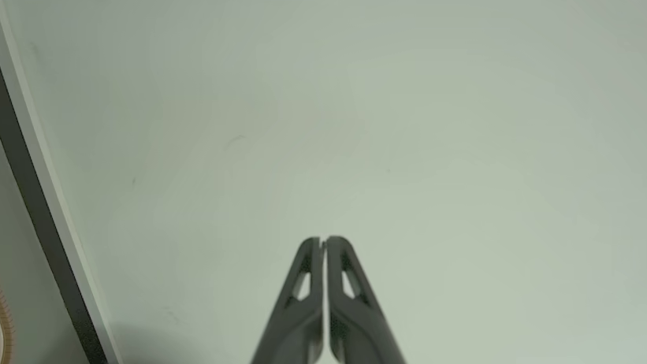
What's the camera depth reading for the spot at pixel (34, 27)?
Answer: 20.9 inches
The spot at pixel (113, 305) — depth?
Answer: 28.7 inches
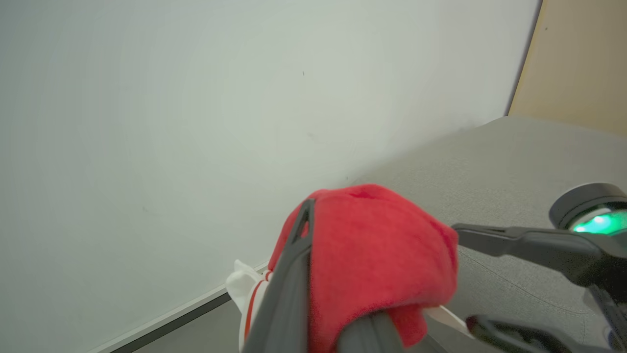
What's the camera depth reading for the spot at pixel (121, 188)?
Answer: 17.7 inches
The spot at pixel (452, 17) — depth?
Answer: 31.2 inches
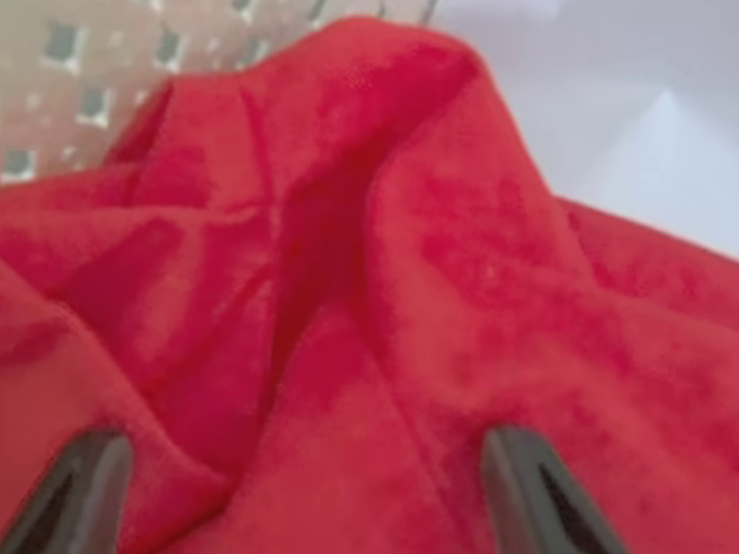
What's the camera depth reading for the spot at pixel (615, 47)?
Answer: 5.3 inches
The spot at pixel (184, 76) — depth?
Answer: 4.7 inches
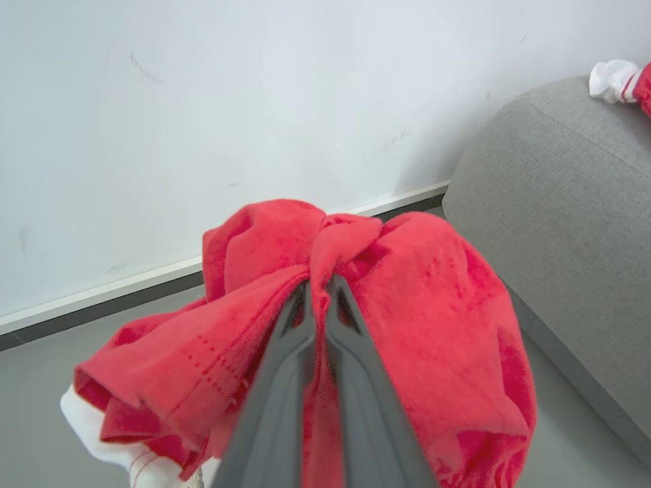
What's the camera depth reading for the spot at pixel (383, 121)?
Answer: 21.4 inches
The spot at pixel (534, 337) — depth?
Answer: 20.6 inches
